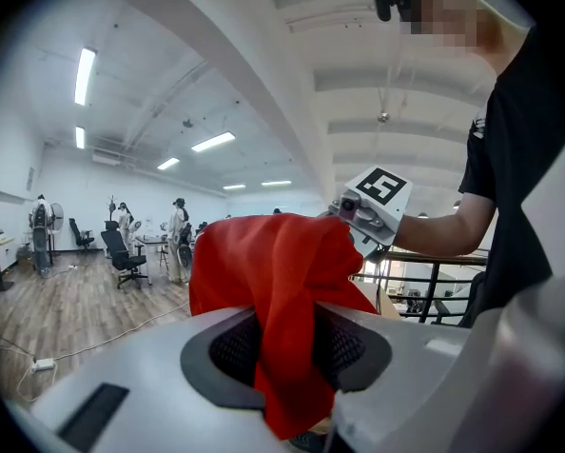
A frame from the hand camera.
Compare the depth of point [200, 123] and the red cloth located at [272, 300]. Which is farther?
point [200, 123]
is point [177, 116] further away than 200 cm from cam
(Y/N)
Y
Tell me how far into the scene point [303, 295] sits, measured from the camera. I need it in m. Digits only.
0.074
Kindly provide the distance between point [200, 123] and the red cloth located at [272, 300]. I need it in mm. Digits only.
4567
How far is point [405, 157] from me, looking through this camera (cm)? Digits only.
348.7
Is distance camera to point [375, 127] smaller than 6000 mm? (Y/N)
Y
